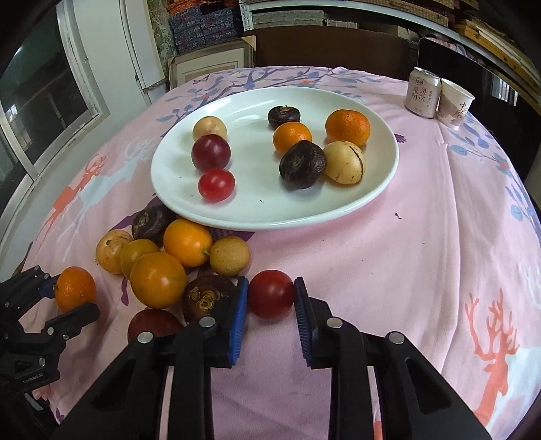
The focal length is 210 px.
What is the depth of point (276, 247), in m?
0.154
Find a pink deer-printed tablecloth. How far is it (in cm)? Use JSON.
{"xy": [422, 270], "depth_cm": 12.6}
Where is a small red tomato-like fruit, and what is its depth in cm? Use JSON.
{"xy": [270, 293], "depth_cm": 11.3}
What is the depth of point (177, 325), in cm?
10.7
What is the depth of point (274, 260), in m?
0.148
